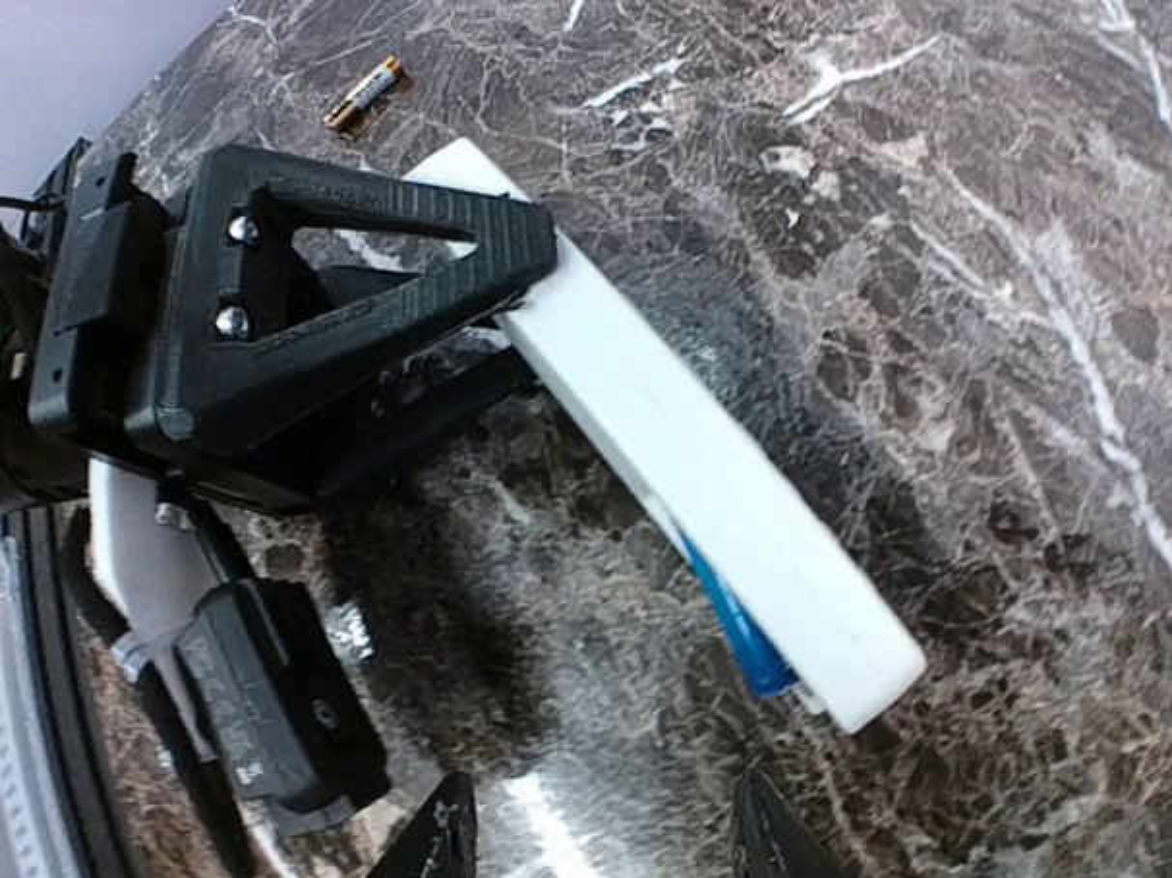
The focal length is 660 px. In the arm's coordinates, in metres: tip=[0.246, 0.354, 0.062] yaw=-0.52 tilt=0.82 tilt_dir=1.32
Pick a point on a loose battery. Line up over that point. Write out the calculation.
Loose battery: at (364, 91)
Spot straight below the gripper: (668, 763)
Offset right in the picture ≈ -0.120 m
Offset up in the picture ≈ 0.258 m
Picture right, in the arm's axes = (cos(yaw), sin(yaw)) = (cos(-0.52), sin(-0.52)) = (0.868, -0.497)
Picture up, in the arm's axes = (-sin(yaw), cos(yaw)) = (0.497, 0.868)
Move = offset right × picture right + offset up × picture up = -0.120 × (0.868, -0.497) + 0.258 × (0.497, 0.868) = (0.024, 0.284) m
New position = tip + move = (0.246, 0.354) + (0.024, 0.284) = (0.270, 0.638) m
Distance to move = √(0.024² + 0.284²) = 0.285 m
Already lined up (within 0.02 m)? 0.285 ≥ 0.02, so no
